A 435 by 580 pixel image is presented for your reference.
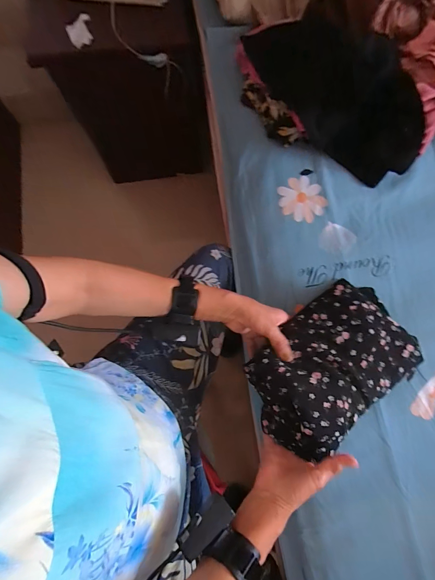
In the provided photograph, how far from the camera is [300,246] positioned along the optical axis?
58.6cm

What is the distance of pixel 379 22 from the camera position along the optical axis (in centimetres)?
61.5

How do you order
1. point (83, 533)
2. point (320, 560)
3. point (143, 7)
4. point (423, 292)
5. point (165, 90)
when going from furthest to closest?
point (165, 90) > point (143, 7) > point (423, 292) > point (320, 560) > point (83, 533)

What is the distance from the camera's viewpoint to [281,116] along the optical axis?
628 mm

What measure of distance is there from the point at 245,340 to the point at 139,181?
1104 mm

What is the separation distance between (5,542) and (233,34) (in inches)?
35.49

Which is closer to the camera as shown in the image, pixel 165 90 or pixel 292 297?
pixel 292 297

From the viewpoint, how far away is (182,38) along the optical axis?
89.6 centimetres

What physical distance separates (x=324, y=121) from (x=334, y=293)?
361mm

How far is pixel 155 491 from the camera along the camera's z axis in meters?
0.345

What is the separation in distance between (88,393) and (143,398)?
5.46 inches

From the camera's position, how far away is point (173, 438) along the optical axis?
1.399 feet

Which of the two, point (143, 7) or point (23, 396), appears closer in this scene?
point (23, 396)

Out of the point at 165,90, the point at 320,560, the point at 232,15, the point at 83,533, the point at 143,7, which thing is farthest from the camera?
the point at 165,90

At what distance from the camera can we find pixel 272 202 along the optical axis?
2.034 feet

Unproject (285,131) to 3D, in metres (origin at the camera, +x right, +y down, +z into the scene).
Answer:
(0.141, -0.304, 0.624)

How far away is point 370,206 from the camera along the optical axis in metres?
0.599

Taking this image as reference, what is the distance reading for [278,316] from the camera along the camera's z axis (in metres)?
0.484

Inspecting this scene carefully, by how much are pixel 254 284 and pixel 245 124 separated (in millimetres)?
340

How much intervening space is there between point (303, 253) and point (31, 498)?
0.524 metres

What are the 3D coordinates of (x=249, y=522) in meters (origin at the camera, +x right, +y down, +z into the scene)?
(0.040, 0.287, 0.333)

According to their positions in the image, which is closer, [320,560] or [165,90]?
[320,560]

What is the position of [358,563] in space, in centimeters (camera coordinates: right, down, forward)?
(22.3, 43.3, 40.3)
